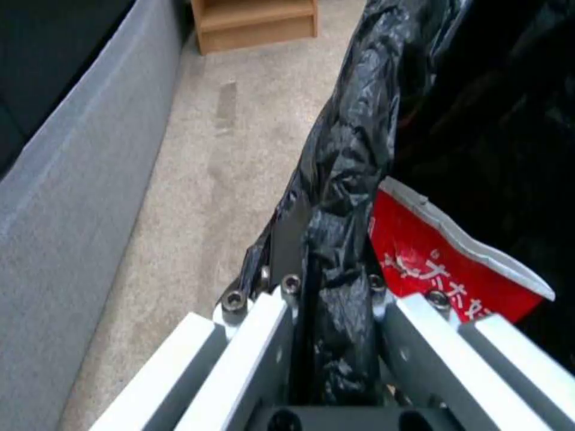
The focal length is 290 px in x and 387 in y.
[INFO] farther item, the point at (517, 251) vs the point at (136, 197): the point at (136, 197)
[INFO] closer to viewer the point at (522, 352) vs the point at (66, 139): the point at (522, 352)
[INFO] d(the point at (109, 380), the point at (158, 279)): 124 millimetres
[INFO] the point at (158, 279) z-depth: 457 millimetres
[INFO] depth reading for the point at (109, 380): 368 millimetres
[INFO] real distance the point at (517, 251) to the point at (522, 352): 197 millimetres
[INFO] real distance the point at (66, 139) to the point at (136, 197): 176 millimetres
